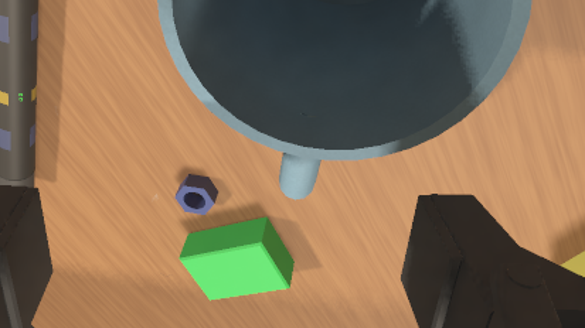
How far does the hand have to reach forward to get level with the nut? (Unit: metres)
approximately 0.125 m
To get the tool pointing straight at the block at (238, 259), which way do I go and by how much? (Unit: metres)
right by 0.004 m, down by 0.099 m
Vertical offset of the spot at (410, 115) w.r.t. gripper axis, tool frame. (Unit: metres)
up by 0.015 m
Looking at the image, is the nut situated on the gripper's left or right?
left
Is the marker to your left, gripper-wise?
yes
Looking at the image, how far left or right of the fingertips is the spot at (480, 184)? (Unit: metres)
right by 0.099 m
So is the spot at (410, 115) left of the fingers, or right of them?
right
